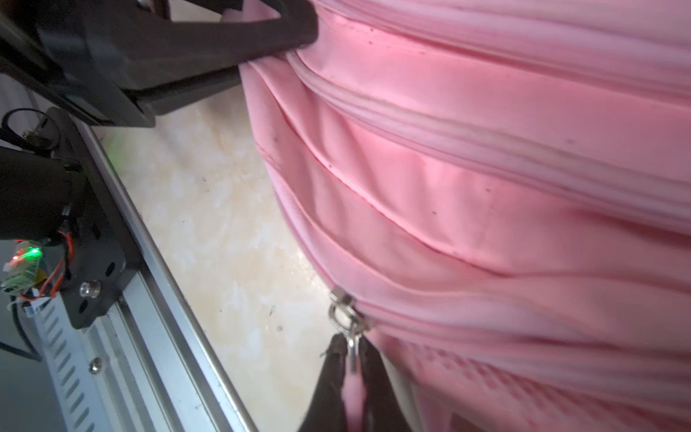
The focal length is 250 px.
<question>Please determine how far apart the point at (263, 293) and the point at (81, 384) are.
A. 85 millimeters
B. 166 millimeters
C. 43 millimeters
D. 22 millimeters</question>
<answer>B.</answer>
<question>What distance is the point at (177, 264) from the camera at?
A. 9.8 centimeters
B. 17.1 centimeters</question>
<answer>B.</answer>
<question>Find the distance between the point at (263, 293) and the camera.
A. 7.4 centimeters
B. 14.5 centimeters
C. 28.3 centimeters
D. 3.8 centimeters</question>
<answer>B.</answer>
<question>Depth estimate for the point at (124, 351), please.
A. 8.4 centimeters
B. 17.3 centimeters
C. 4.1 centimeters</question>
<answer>B.</answer>
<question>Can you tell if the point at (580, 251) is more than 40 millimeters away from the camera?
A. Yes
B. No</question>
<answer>A.</answer>
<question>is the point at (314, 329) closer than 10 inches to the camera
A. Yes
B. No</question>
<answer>A.</answer>
